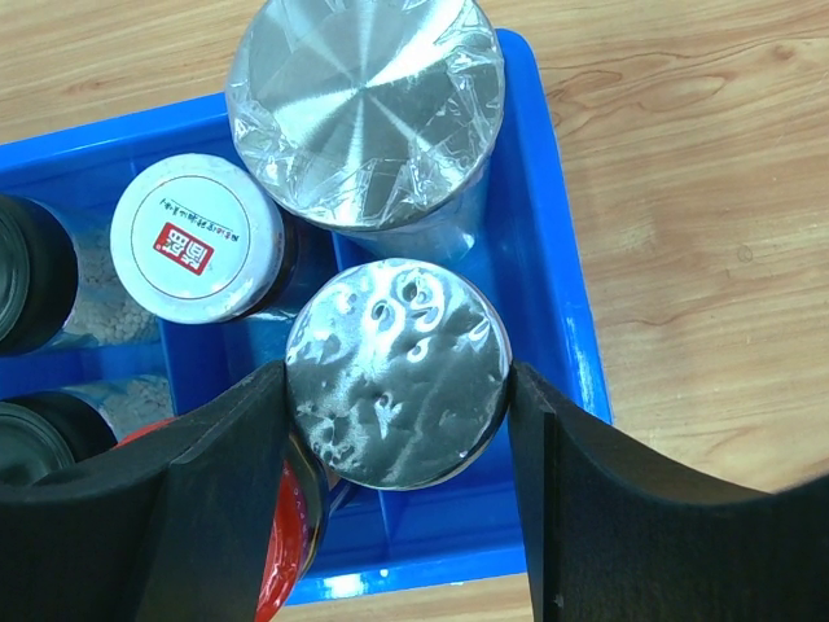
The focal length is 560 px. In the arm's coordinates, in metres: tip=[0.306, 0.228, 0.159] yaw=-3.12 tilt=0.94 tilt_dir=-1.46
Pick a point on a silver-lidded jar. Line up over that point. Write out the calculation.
Silver-lidded jar: at (398, 346)
Going straight down, the gripper lands at: (399, 381)
Offset right in the picture ≈ 0.002 m
Offset up in the picture ≈ 0.010 m
Picture right, in the arm's axes = (cos(yaw), sin(yaw)) = (cos(-3.12), sin(-3.12)) = (-1.000, -0.022)
Picture up, in the arm's axes = (-sin(yaw), cos(yaw)) = (0.022, -1.000)
Move = offset right × picture right + offset up × picture up = 0.002 × (-1.000, -0.022) + 0.010 × (0.022, -1.000) = (-0.002, -0.010) m
Target = tip + move = (0.306, 0.228) + (-0.002, -0.010) = (0.304, 0.218) m
Distance to move = √((-0.002)² + (-0.010)²) = 0.010 m
Already lined up (within 0.02 m)? 0.010 < 0.02, so yes
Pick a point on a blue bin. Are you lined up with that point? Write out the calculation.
Blue bin: at (433, 537)
Going straight down, the gripper lands at: (399, 381)
Offset right in the picture ≈ 0.001 m
Offset up in the picture ≈ -0.067 m
Picture right, in the arm's axes = (cos(yaw), sin(yaw)) = (cos(-3.12), sin(-3.12)) = (-1.000, -0.022)
Picture up, in the arm's axes = (-sin(yaw), cos(yaw)) = (0.022, -1.000)
Move = offset right × picture right + offset up × picture up = 0.001 × (-1.000, -0.022) + (-0.067) × (0.022, -1.000) = (-0.002, 0.067) m
Target = tip + move = (0.306, 0.228) + (-0.002, 0.067) = (0.304, 0.295) m
Distance to move = √((-0.002)² + 0.067²) = 0.067 m
Lined up (within 0.02 m)? 0.067 ≥ 0.02, so no
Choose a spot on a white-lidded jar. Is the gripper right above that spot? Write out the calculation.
White-lidded jar: at (204, 259)
Going straight down, the gripper lands at: (399, 381)
Offset right in the picture ≈ -0.077 m
Offset up in the picture ≈ 0.040 m
Picture right, in the arm's axes = (cos(yaw), sin(yaw)) = (cos(-3.12), sin(-3.12)) = (-1.000, -0.022)
Picture up, in the arm's axes = (-sin(yaw), cos(yaw)) = (0.022, -1.000)
Move = offset right × picture right + offset up × picture up = -0.077 × (-1.000, -0.022) + 0.040 × (0.022, -1.000) = (0.078, -0.038) m
Target = tip + move = (0.306, 0.228) + (0.078, -0.038) = (0.384, 0.190) m
Distance to move = √(0.078² + (-0.038)²) = 0.087 m
Lined up (within 0.02 m)? 0.087 ≥ 0.02, so no
